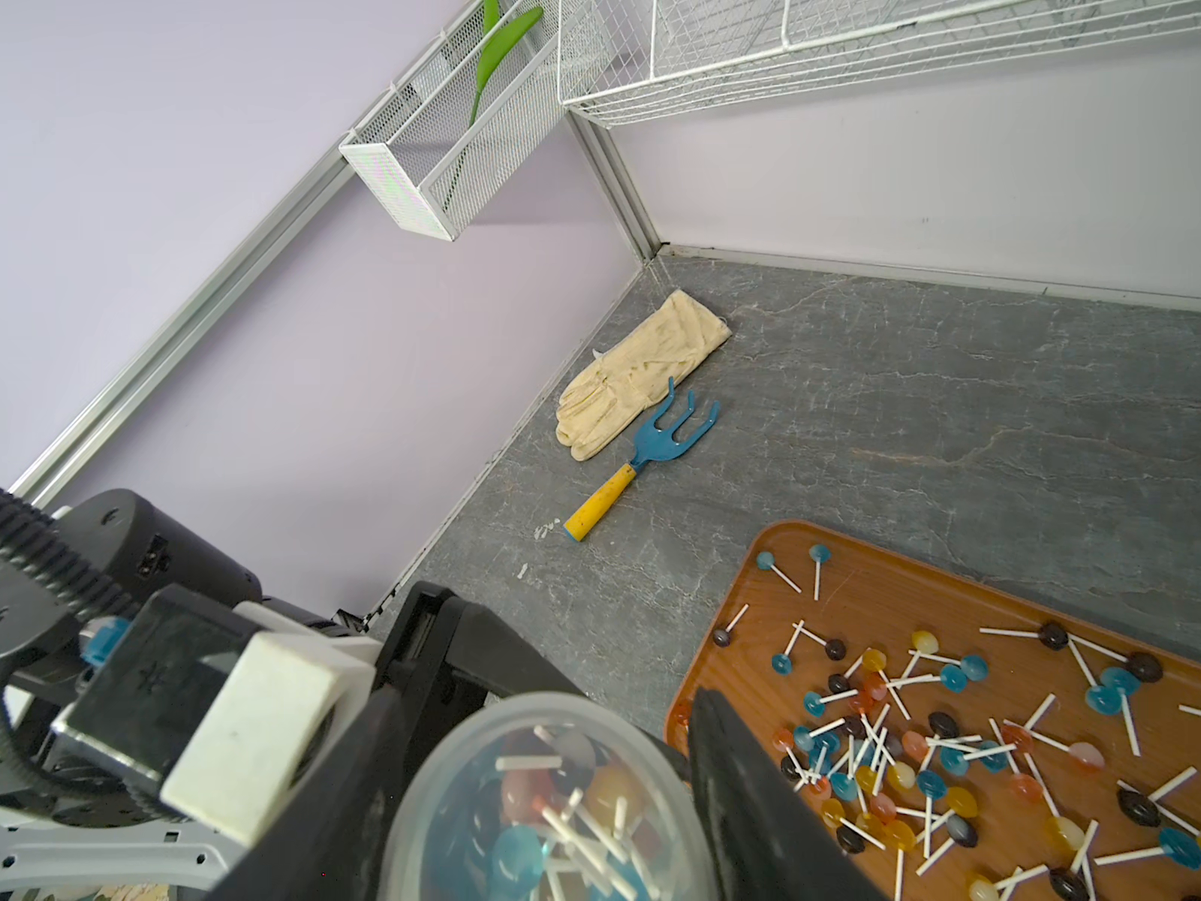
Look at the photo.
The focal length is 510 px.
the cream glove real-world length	246 mm
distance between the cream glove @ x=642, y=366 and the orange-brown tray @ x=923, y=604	380 mm
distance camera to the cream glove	658 mm
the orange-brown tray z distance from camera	370 mm
